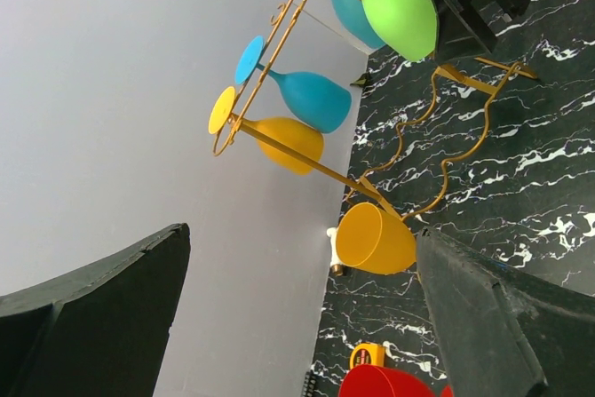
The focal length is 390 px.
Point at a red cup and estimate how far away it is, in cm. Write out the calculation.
Position in the image: (370, 381)
Endpoints: (343, 381), (420, 381)
Size in pixels = 420 - 343 = 77 px
Real size: about 8.1 cm
Depth = focal length * real size / size in pixels = 390 * 8.1 / 77 = 41.0 cm
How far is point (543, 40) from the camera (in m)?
0.561
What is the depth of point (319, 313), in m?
0.744
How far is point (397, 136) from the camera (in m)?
0.754
